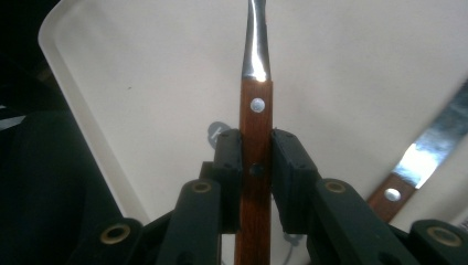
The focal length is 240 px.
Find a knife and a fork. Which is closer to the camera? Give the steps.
Knife: at (424, 151), depth ≈ 12.3 cm
Fork: at (254, 137), depth ≈ 9.2 cm
Comparison: 9.2 < 12.3
Closer to the camera: fork
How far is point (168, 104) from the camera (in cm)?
19.0
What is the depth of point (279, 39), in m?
0.17
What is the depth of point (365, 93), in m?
0.14
